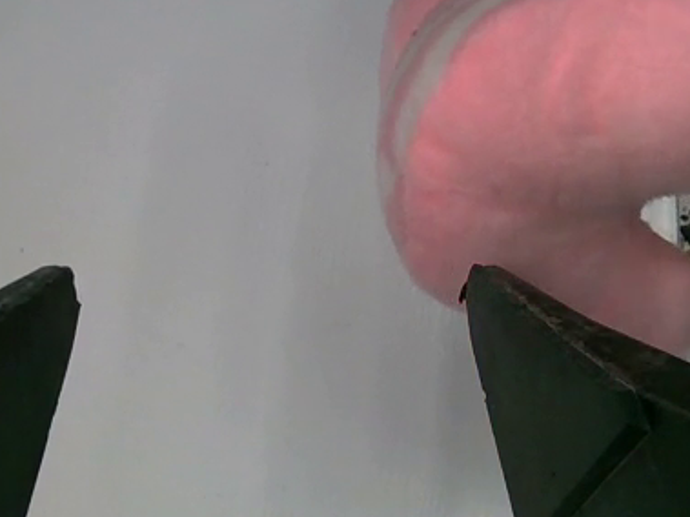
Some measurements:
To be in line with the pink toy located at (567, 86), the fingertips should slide 5.6 centimeters to the right.
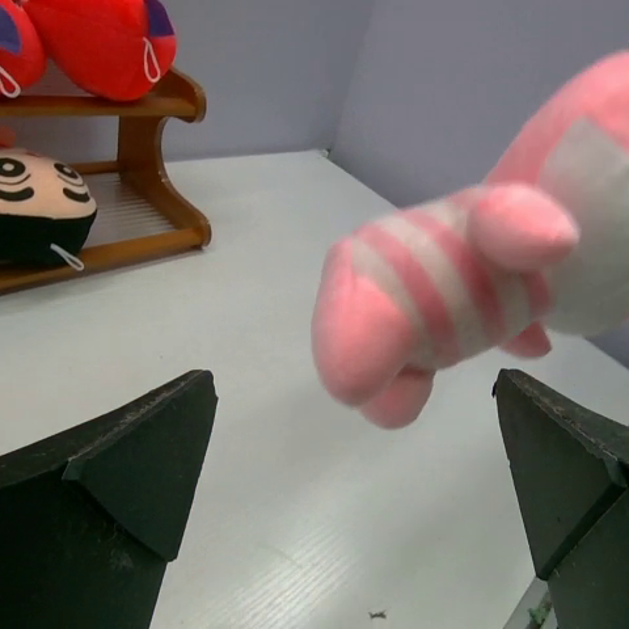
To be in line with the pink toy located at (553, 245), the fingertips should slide 5.7 centimeters to the right.
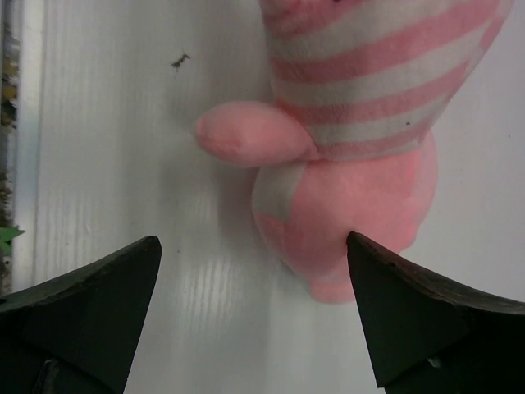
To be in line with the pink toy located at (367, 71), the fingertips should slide 3.9 centimeters to the right.
